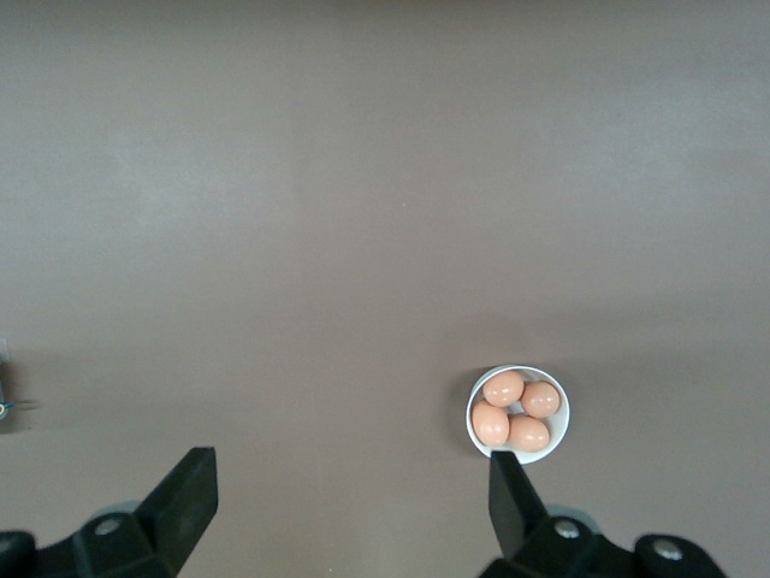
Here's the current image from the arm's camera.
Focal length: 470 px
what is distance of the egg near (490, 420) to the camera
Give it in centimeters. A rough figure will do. The camera is 53 centimeters from the egg near (490, 420).
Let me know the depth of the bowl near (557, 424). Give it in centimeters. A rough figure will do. 53 centimeters, roughly.
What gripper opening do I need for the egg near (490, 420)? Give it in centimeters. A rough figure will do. roughly 4 centimeters
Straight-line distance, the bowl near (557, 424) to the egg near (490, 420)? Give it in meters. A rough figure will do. Straight line: 0.08 meters.
